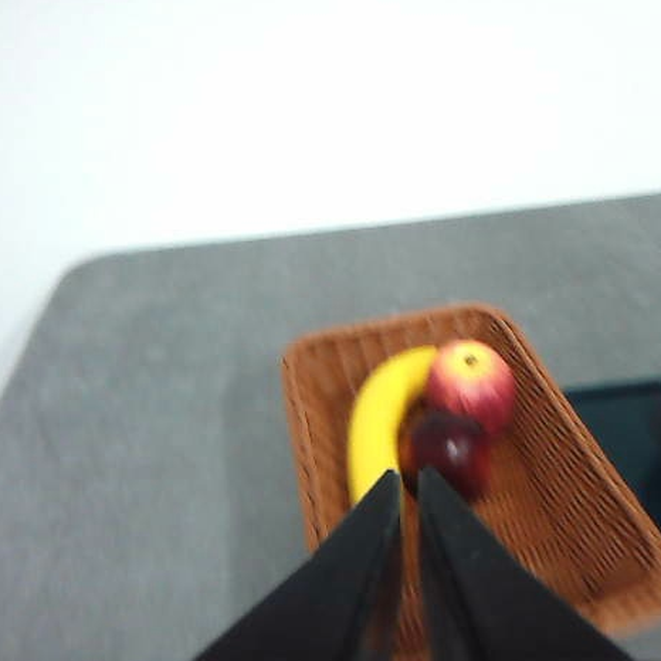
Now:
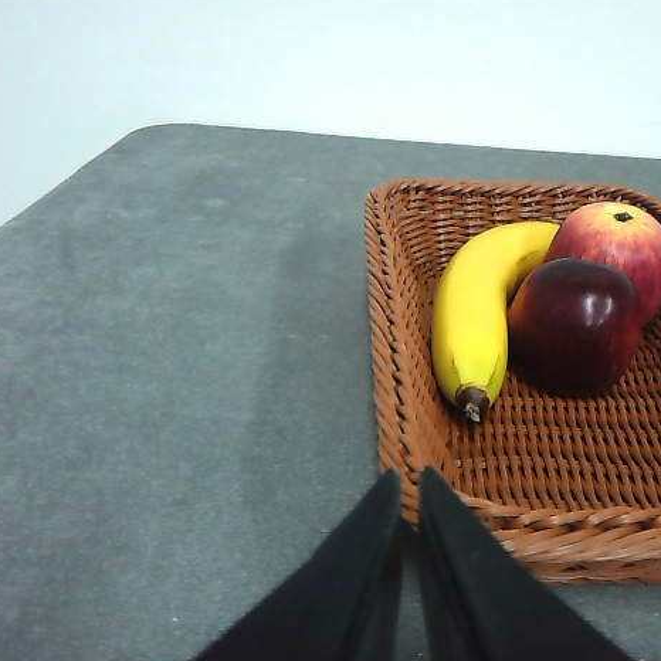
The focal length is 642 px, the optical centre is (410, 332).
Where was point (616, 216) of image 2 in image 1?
[466, 361]
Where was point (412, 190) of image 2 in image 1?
[316, 346]
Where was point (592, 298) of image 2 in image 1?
[452, 444]
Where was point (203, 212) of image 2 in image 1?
[148, 367]
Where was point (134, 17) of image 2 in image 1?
[40, 183]
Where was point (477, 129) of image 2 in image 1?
[364, 213]
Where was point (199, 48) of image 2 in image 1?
[105, 197]
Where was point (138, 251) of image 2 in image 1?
[105, 428]
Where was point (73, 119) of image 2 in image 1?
[4, 275]
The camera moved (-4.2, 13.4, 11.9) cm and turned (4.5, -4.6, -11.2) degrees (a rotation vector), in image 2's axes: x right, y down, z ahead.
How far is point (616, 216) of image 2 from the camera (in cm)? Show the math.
In image 1: (466, 361)
Lens distortion: small
Without the rotation = (466, 361) rotated by (-4.5, 4.6, 11.2) degrees = (507, 428)
Shift in y = 428 − 216 = 212 px
Pixels from centre = 428 − 332 = 96 px
Depth = (focal length × move down − pixels from centre × move ahead) / shift = (642 × 13.4 − 96 × 11.9) / 212 = (8602.8 − 1142.4) / 212 = 7460.4 / 212 = 35.2 cm
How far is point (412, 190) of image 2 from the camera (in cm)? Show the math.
In image 1: (316, 346)
Lens distortion: small
Without the rotation = (316, 346) rotated by (-4.5, 4.6, 11.2) degrees = (362, 383)
Shift in y = 383 − 190 = 193 px
Pixels from centre = 383 − 332 = 51 px
Depth = (focal length × move down − pixels from centre × move ahead) / shift = (642 × 13.4 − 51 × 11.9) / 193 = (8602.8 − 606.9) / 193 = 7995.9 / 193 = 41.4 cm
